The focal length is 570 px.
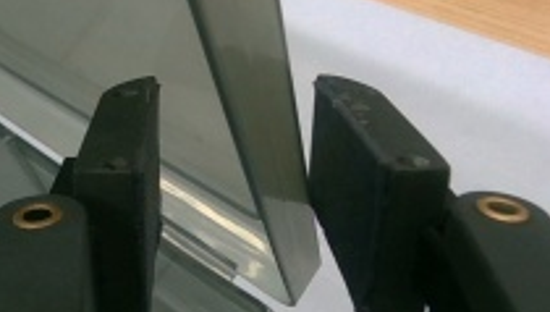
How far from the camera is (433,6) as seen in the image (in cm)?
28.9

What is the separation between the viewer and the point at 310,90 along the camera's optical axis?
9.01 inches

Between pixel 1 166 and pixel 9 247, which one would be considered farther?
pixel 1 166

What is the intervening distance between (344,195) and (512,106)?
14.9 centimetres

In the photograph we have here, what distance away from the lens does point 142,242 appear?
0.076 metres

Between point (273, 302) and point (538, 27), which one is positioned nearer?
point (273, 302)

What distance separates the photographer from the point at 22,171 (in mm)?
174

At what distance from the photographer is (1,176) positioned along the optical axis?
168 millimetres

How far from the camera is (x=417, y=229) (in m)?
0.081

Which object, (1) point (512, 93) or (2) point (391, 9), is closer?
(1) point (512, 93)

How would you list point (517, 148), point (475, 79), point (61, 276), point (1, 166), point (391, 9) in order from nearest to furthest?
point (61, 276)
point (1, 166)
point (517, 148)
point (475, 79)
point (391, 9)

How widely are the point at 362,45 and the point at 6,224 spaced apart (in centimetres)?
19.6

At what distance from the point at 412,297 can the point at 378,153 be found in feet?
0.070

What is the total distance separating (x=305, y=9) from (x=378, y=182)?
19.2 centimetres

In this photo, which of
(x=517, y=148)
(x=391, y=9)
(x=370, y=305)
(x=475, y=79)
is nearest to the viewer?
(x=370, y=305)

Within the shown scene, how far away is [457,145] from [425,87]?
0.029 metres

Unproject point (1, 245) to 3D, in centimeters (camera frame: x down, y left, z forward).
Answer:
(1.1, 3.2, 6.3)

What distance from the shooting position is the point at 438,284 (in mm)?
78

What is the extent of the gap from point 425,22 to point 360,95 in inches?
6.40

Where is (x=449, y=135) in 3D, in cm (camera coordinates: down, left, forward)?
(-0.8, -6.1, 21.1)

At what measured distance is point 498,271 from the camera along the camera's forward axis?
0.216 ft

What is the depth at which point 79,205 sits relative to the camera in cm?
7.2

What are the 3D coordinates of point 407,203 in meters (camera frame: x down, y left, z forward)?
(0.006, -0.017, 0.079)
